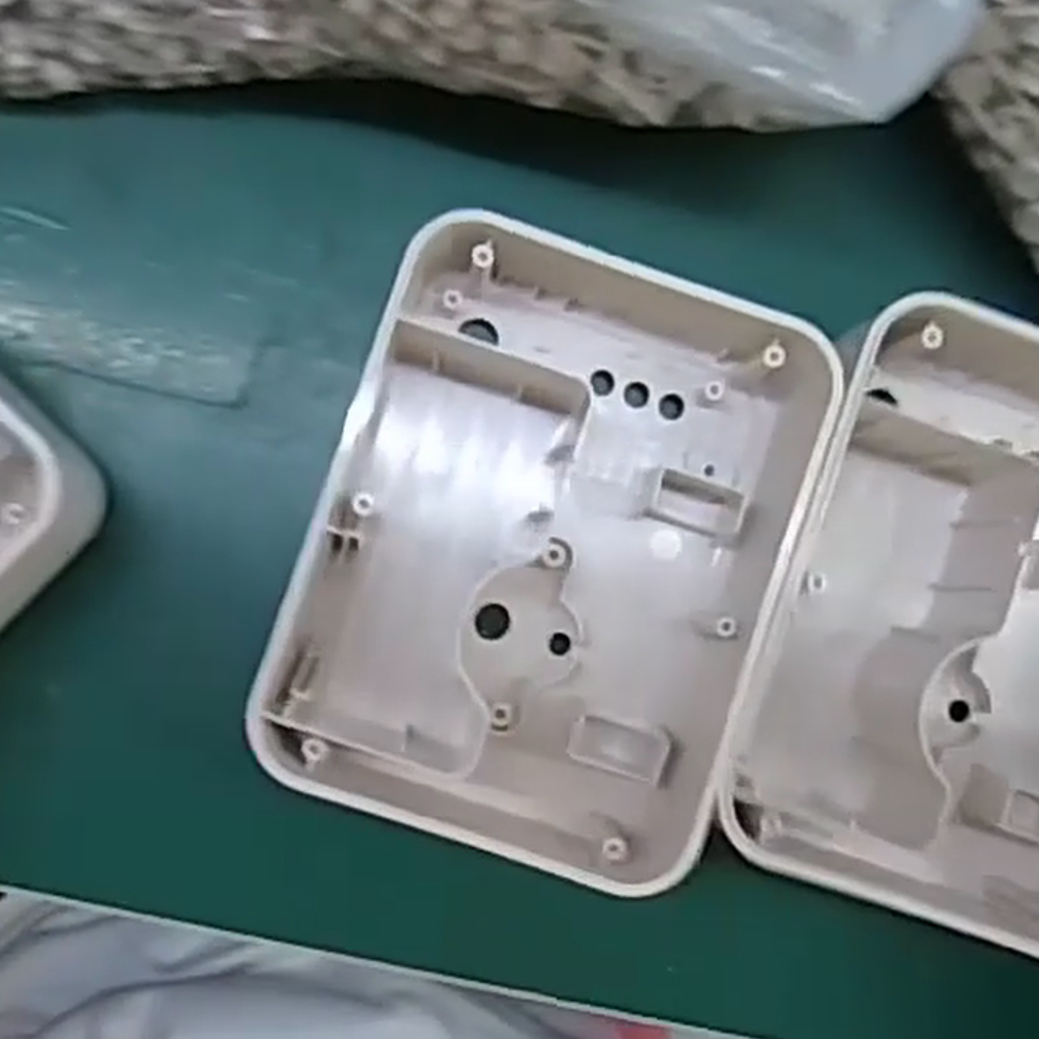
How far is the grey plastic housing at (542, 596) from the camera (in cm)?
26.6
